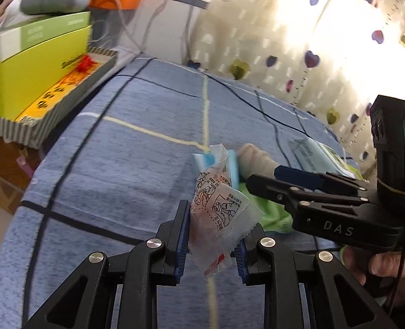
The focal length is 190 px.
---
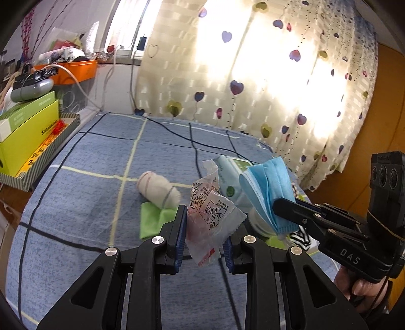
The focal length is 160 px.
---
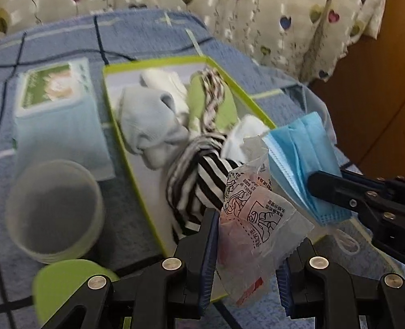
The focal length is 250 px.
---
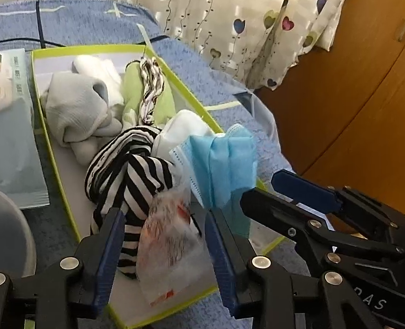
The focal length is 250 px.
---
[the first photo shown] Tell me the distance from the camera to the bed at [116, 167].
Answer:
Approx. 20.1 cm.
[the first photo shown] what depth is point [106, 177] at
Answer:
Approx. 18.6 cm.
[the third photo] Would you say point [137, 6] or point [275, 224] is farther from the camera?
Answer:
Point [137, 6].
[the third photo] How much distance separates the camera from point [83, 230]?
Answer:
Approx. 13.2 cm.
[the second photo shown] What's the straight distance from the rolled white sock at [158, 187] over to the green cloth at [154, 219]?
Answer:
Approx. 5.3 cm.
